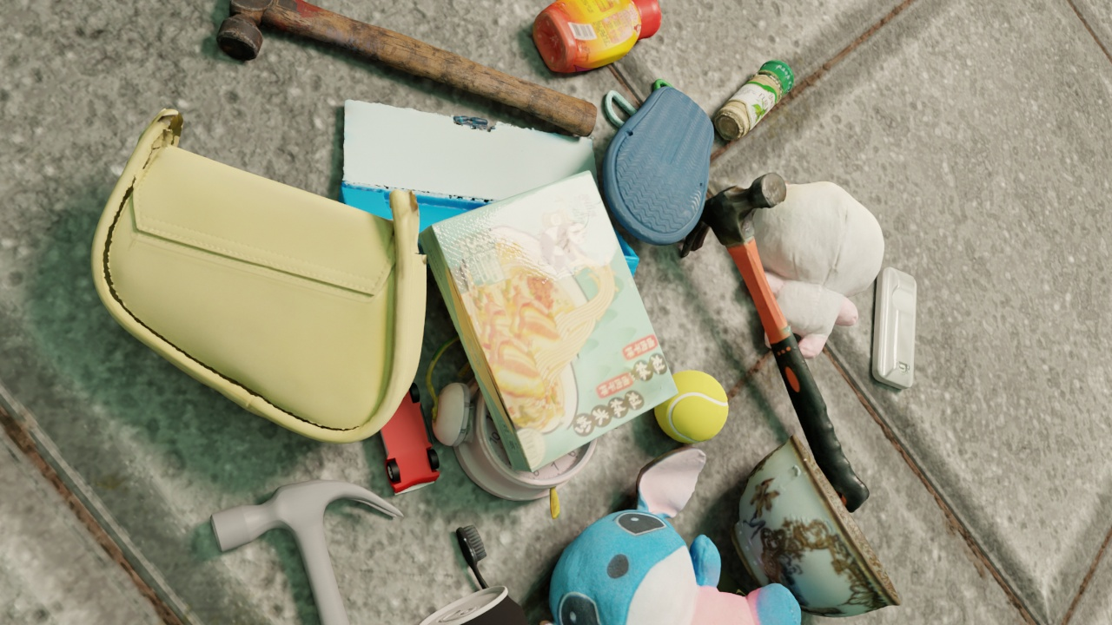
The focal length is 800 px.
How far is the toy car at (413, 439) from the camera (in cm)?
62.4
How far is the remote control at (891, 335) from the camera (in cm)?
87.0
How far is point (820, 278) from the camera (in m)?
0.749
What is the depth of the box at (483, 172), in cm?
69.4
